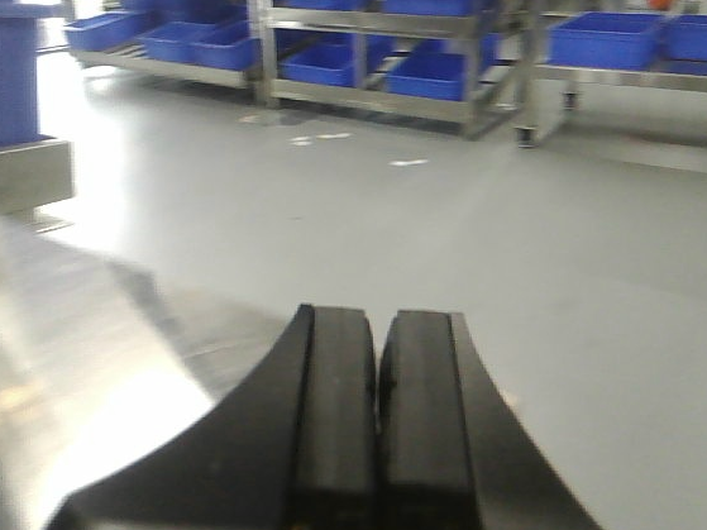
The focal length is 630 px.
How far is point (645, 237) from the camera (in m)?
2.025
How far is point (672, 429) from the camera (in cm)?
129.6
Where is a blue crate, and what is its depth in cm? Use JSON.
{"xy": [620, 41], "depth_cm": 251.6}
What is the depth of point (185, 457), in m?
0.074
